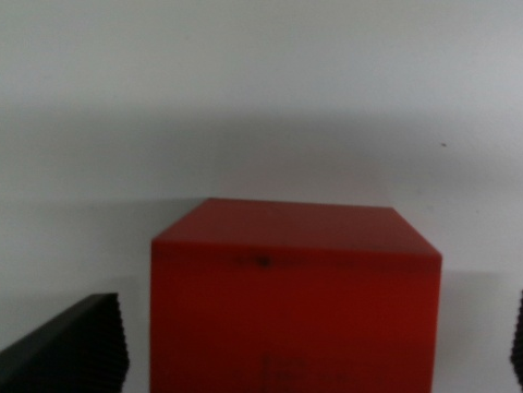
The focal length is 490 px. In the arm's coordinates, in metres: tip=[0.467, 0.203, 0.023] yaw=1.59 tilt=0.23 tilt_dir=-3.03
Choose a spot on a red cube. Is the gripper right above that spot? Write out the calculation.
Red cube: pixel (293, 292)
Where the gripper would land: (329, 327)
Gap right in the picture ≈ -0.008 m
Gap up in the picture ≈ 0.017 m
Picture right, in the arm's axes = (cos(yaw), sin(yaw)) = (cos(1.59), sin(1.59)) = (-0.019, 1.000)
Picture up, in the arm's axes = (-sin(yaw), cos(yaw)) = (-1.000, -0.019)
Move = gap right × picture right + gap up × picture up = -0.008 × (-0.019, 1.000) + 0.017 × (-1.000, -0.019) = (-0.017, -0.008) m
Target = tip + move = (0.467, 0.203) + (-0.017, -0.008) = (0.450, 0.195) m
Distance to move = √((-0.017)² + (-0.008)²) = 0.019 m
Lined up (within 0.02 m)? 0.019 < 0.02, so yes
